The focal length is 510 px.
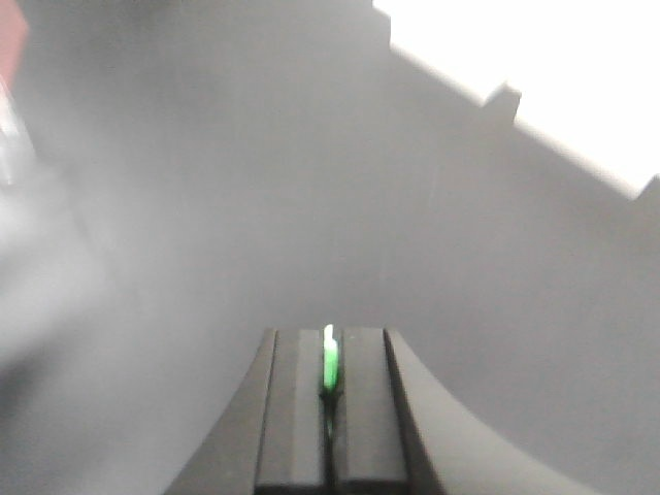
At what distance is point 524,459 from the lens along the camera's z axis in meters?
0.070

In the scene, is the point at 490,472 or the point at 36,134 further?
the point at 36,134

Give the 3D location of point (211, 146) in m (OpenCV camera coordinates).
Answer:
(-0.108, -0.079, 0.473)

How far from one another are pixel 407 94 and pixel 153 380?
369 mm

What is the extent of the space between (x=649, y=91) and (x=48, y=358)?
510 millimetres

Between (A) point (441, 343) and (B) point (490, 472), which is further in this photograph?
(A) point (441, 343)

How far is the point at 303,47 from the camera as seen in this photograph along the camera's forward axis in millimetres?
571

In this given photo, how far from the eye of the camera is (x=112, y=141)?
46.8 cm

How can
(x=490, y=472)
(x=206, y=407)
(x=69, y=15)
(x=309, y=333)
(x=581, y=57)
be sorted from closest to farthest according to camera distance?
(x=490, y=472) → (x=309, y=333) → (x=206, y=407) → (x=581, y=57) → (x=69, y=15)

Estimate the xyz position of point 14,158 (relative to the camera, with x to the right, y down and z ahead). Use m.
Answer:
(-0.262, -0.062, 0.428)

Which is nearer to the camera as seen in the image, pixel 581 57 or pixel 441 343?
pixel 441 343

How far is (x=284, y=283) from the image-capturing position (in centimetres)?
39.4

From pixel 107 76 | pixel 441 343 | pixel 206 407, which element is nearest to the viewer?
pixel 206 407

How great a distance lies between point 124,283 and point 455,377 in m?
0.252

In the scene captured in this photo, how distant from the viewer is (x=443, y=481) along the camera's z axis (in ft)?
0.203

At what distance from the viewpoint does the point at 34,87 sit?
1.653 feet

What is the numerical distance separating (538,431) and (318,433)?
0.312 m

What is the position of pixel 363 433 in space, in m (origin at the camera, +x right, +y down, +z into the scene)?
(0.006, 0.033, 0.083)

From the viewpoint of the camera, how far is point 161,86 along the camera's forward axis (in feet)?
1.697

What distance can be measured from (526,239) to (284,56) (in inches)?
12.62

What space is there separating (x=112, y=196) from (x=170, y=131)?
8.8cm

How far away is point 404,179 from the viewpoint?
0.465 meters

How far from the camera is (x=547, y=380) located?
0.363m
